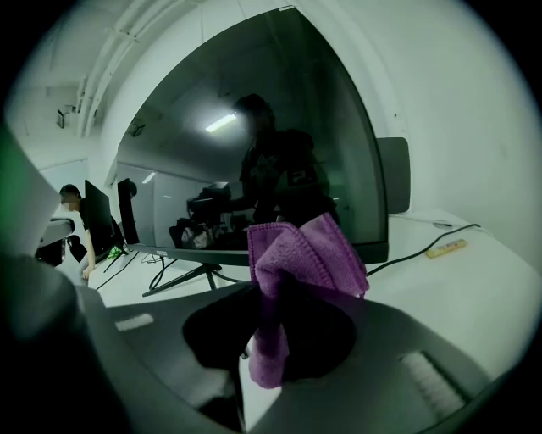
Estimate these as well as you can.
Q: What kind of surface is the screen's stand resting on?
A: A white desk or tabletop
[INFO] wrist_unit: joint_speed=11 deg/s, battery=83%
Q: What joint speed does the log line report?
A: 11 deg/s
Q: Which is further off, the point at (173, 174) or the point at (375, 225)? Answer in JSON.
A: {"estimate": "point at (173, 174)"}
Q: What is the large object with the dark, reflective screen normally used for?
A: It is normally used for displaying images, video or text from a computer.
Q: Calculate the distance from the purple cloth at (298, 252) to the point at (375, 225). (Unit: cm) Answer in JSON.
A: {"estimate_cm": 6}
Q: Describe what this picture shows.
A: A gripper holds a purple cloth in front of a dark monitor on a white desk, with reflections on the screen and a person in the background at left.
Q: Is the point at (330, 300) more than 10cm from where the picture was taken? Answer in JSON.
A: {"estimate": false}
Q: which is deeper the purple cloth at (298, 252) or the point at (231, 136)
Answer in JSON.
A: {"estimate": "point at (231, 136)"}
